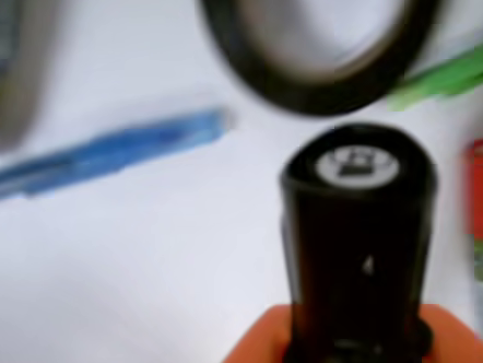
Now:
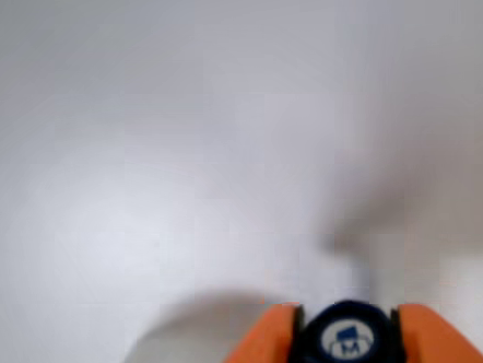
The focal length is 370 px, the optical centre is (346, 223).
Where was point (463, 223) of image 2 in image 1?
out of view
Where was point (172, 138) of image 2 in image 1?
out of view
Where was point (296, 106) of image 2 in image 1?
out of view
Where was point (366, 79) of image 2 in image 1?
out of view
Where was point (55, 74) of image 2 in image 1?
out of view
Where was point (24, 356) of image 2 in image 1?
out of view
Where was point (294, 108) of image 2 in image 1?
out of view
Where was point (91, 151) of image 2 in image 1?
out of view
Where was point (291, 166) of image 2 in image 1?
out of view
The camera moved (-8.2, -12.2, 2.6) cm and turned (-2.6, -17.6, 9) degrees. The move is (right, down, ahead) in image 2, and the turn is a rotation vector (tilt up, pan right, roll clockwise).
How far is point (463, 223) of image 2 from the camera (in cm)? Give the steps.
Match in image 1: out of view, so can't triangulate
Depth by eye ≈ 8.3 cm
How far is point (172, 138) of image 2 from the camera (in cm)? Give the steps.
Match in image 1: out of view, so can't triangulate
Depth by eye ≈ 7.4 cm
